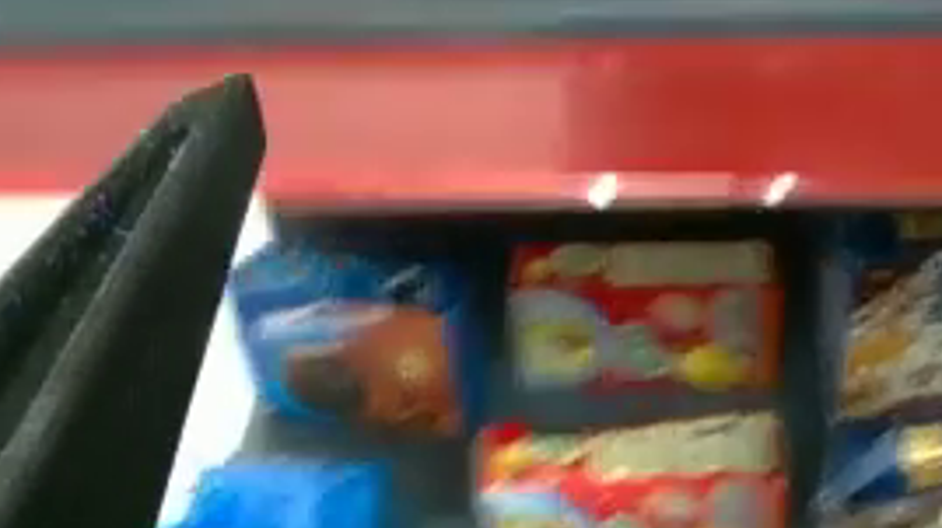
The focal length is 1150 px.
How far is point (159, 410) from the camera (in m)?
0.10
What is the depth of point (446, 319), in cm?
60.7
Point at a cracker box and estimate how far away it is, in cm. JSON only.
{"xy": [660, 491], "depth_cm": 54.8}
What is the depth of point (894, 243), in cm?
55.2
